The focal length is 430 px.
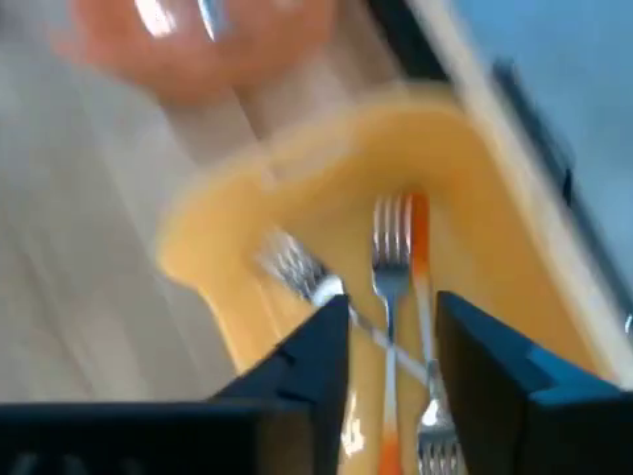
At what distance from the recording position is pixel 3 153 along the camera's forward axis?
271mm

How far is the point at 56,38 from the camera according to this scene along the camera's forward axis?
10.80 inches

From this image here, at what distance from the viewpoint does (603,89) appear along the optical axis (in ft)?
2.778

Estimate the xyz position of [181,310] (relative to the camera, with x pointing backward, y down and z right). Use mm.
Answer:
(-250, 42, -76)

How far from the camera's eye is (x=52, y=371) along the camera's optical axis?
0.255 metres

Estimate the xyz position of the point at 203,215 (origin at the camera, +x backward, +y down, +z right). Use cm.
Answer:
(-18.4, -0.9, -4.7)

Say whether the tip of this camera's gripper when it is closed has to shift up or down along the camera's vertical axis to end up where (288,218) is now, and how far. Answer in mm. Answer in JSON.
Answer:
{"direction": "up", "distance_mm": 29}

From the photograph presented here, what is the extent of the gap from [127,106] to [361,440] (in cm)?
23.6

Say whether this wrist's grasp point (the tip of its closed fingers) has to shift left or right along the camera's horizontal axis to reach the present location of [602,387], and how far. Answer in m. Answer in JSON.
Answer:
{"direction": "right", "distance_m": 0.020}

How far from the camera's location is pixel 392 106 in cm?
17.1

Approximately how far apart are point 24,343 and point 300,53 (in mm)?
229

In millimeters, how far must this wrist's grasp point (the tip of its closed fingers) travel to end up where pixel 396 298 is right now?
127

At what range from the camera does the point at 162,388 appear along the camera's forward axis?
0.247 metres

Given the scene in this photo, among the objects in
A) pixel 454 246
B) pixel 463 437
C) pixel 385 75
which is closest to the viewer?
pixel 463 437

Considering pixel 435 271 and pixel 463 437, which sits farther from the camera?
pixel 435 271

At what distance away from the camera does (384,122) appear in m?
0.184

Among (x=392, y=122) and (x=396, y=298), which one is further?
(x=396, y=298)

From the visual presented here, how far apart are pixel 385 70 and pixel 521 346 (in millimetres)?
213

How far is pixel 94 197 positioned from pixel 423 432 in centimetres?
23.0

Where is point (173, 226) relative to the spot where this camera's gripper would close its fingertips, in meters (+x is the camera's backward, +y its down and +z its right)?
(-0.065, -0.023, -0.076)

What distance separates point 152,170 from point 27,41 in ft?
0.379

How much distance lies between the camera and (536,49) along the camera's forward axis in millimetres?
864

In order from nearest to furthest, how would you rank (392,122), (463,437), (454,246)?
1. (463,437)
2. (392,122)
3. (454,246)

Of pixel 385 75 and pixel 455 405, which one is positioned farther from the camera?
pixel 385 75

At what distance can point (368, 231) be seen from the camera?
9.25 inches

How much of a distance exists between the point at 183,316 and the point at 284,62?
156 mm

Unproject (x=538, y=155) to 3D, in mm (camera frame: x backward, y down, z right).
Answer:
(-229, -46, 125)
